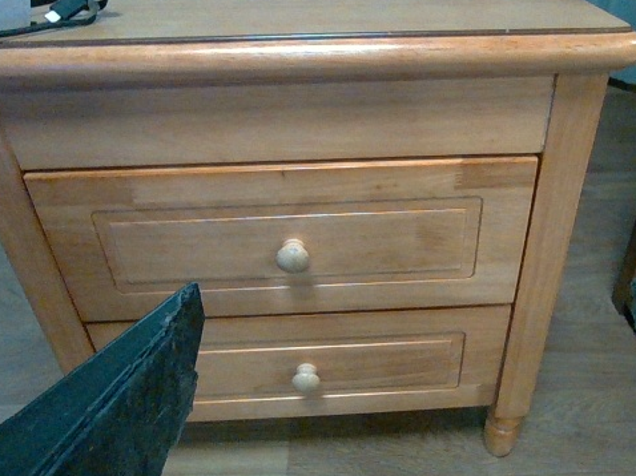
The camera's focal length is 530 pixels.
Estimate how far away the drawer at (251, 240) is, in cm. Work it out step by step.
Actual size: about 37.0 cm
Edges: (51, 247), (525, 231)
Apparent size = sqrt((525 - 51)^2 + (247 - 231)^2) = 474 px
Distance from the camera = focal length * actual size / apparent size = 530 * 37.0 / 474 = 41.4 cm
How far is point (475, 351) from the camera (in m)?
0.50
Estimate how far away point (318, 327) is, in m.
0.47
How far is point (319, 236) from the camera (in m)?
0.41
